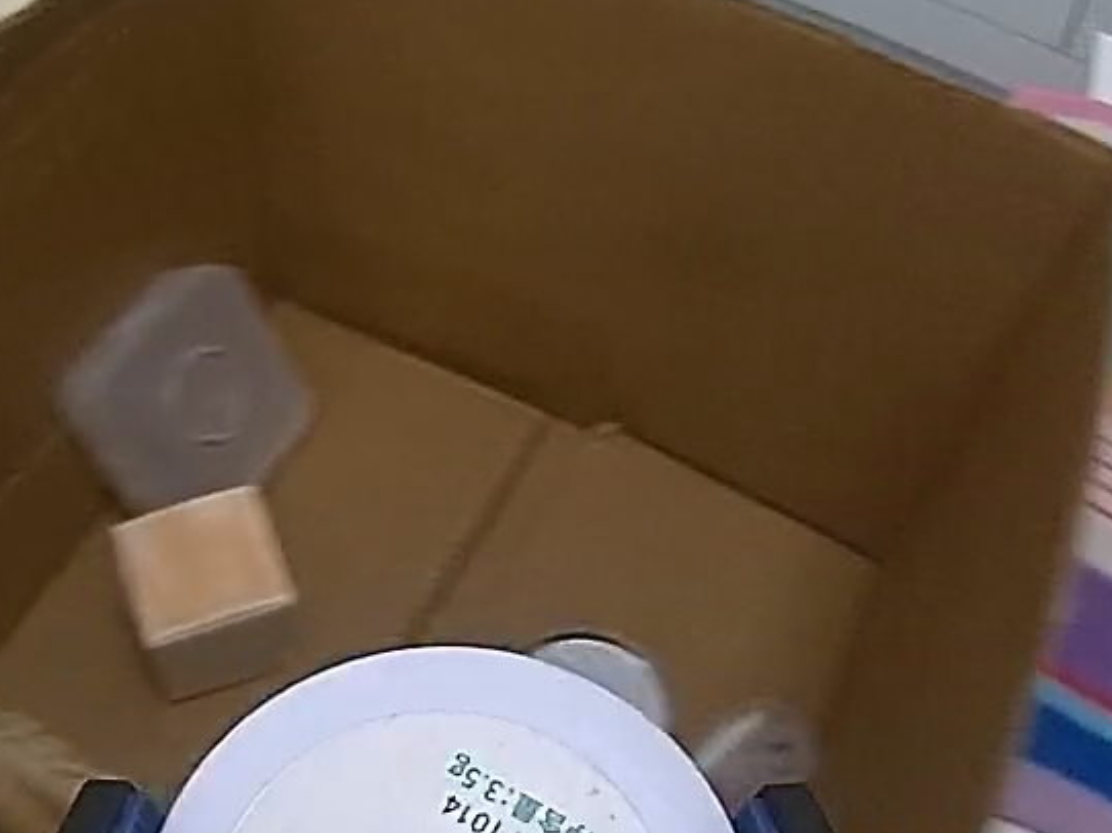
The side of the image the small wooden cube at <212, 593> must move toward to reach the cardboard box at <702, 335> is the right.
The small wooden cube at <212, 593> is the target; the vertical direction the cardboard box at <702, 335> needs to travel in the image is down.
